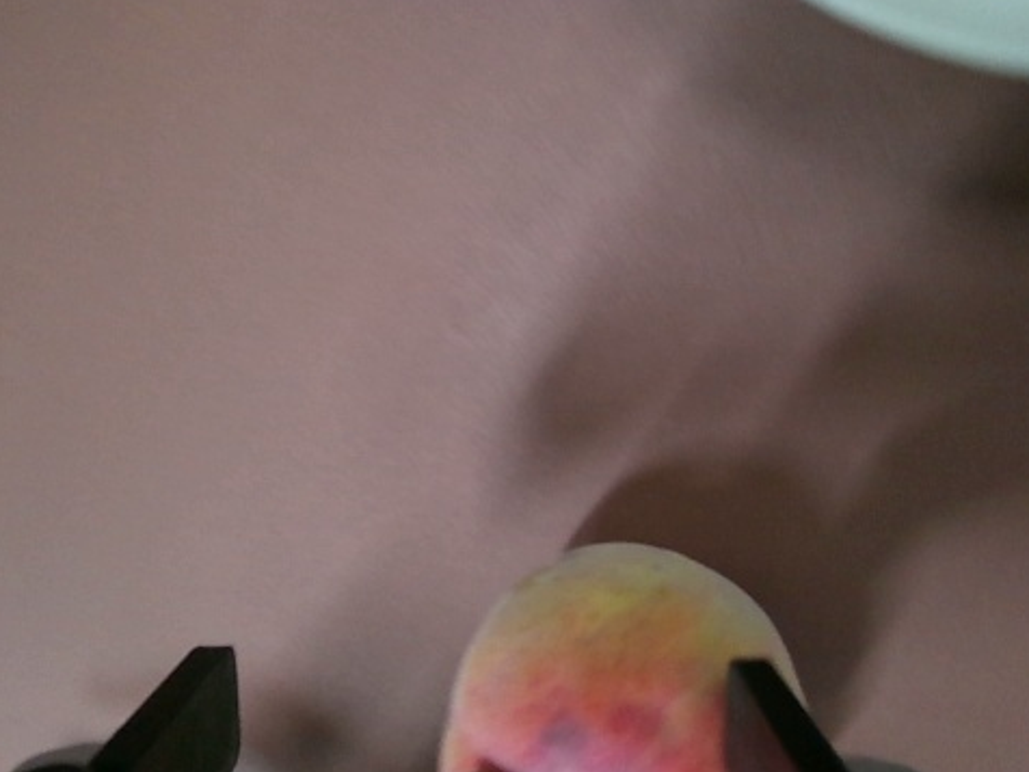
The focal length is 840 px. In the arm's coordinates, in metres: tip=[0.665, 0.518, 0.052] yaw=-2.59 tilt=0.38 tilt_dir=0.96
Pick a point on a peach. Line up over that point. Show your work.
Peach: pixel (580, 755)
Going straight down, the gripper lands at: (490, 669)
Offset right in the picture ~ 0.022 m
Offset up in the picture ~ -0.006 m
Picture right, in the arm's axes = (cos(yaw), sin(yaw)) = (cos(-2.59), sin(-2.59)) = (-0.852, -0.524)
Picture up, in the arm's axes = (-sin(yaw), cos(yaw)) = (0.524, -0.852)
Move = offset right * picture right + offset up * picture up = 0.022 * (-0.852, -0.524) + (-0.006) * (0.524, -0.852) = (-0.022, -0.006) m
New position = tip + move = (0.665, 0.518) + (-0.022, -0.006) = (0.643, 0.512) m
Distance to move = sqrt((-0.022)**2 + (-0.006)**2) = 0.023 m
Lined up before moving (within 0.02 m)? 0.023 >= 0.02, so no
